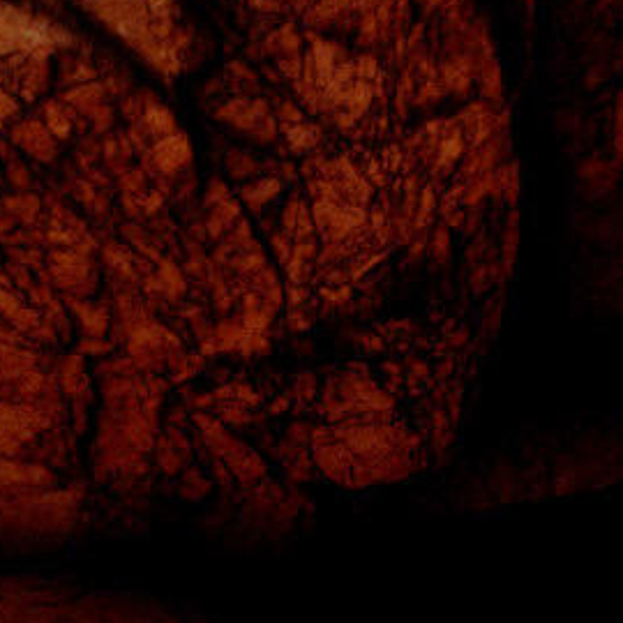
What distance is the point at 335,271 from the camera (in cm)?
647

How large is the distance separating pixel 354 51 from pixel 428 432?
11.9ft

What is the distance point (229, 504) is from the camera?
805cm

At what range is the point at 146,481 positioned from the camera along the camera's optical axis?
307 inches

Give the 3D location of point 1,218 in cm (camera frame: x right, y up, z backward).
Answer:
(-257, 73, -644)

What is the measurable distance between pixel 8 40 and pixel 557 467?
6899mm

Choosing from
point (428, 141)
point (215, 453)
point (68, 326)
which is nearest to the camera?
point (428, 141)

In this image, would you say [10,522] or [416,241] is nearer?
[416,241]

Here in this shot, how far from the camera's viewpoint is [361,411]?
7276 mm

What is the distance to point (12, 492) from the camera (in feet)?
26.0

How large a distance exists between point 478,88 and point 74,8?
3.15 meters

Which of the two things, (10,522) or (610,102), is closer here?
(610,102)

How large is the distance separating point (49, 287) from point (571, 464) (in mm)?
5883

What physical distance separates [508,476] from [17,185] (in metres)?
6.26

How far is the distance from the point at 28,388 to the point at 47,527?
1.87 meters

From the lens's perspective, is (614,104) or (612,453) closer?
(614,104)

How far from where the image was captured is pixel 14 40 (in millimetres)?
6033

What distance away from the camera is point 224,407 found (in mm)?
7337

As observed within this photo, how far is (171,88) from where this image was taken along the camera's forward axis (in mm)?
5983

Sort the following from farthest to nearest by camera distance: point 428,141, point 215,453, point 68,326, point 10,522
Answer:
point 10,522 > point 215,453 > point 68,326 > point 428,141

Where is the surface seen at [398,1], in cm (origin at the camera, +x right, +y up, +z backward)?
(64, 220, -559)

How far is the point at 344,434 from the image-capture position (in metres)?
7.39

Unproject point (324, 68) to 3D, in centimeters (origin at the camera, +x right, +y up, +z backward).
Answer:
(11, 182, -588)
